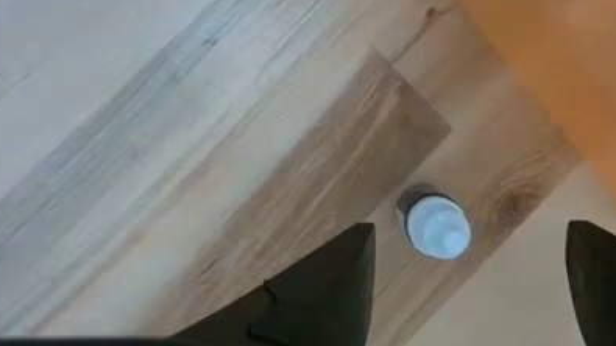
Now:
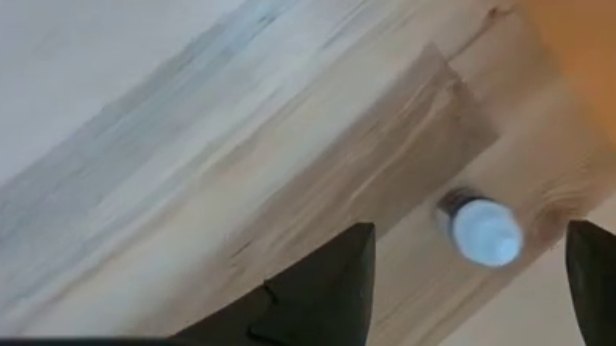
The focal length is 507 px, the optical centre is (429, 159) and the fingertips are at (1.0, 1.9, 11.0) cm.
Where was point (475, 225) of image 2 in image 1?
[426, 221]
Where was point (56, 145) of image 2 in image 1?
[18, 183]
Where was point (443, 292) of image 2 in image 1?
[411, 287]
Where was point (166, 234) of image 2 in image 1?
[135, 258]
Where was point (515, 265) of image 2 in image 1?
[471, 256]
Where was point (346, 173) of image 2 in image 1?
[304, 183]
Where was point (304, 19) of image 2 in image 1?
[247, 38]
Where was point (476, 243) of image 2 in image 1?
[427, 239]
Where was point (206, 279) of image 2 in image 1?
[180, 297]
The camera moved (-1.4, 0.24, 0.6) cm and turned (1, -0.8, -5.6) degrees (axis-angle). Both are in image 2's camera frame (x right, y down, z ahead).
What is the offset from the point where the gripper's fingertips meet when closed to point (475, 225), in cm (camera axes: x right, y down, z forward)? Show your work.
Same point in image 1: (426, 221)
Lens distortion: small
Corrected for the turn = (426, 221) rotated by (-1, 0.8, 5.6) degrees = (427, 230)
Parallax in x = 427 - 475 = -48 px
Pixels from centre = 427 - 429 = -2 px
Depth = (focal length * move right - pixels from centre * move ahead) / parallax = (507 * (-1.4) - (-2) * 0.6) / (-48) = (-709.8 - (-1.2)) / (-48) = -708.6 / (-48) = 14.8 cm
Right of the camera = (x - centre x) * depth / focal length = (475 - 429) * 14.8 / 507 = 1.3 cm
Down from the camera = (y - centre y) * depth / focal length = (225 - 159) * 14.8 / 507 = 1.9 cm
From the fingertips = (right, down, depth) - fingertips = (1.3, 1.9, 14.8) - (1.0, 1.9, 11.0) = (0.3, 0.0, 3.8) cm
Would closing now pinch that exact spot? no
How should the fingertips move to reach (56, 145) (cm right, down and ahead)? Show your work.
Same point in image 1: (18, 183)
Lens distortion: small, but there's too little parallax to triangulate reliably
Depth ≈ 15.5 cm
Right of the camera ≈ -11.6 cm
Down from the camera ≈ -0.4 cm
From the fingertips = (right, down, depth) - fingertips = (-11.6, -0.4, 15.5) - (1.0, 1.9, 11.0) = (-12.6, -2.3, 4.5) cm
Would closing now pinch that exact spot? no
